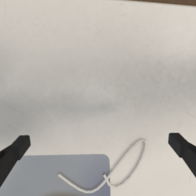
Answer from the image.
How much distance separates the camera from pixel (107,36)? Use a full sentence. From the viewpoint of this photo, pixel (107,36) is 195 mm away.
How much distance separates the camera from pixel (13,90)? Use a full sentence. From the viewpoint of this photo, pixel (13,90) is 213 mm away.
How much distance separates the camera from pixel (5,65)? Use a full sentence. From the viewpoint of this photo, pixel (5,65) is 206 mm away.
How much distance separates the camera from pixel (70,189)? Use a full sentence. From the viewpoint of this photo, pixel (70,189) is 247 mm away.
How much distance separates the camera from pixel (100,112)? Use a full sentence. From the viewpoint of this photo, pixel (100,112) is 218 mm away.
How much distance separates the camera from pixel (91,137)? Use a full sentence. From the viewpoint of this photo, pixel (91,137) is 226 mm away.
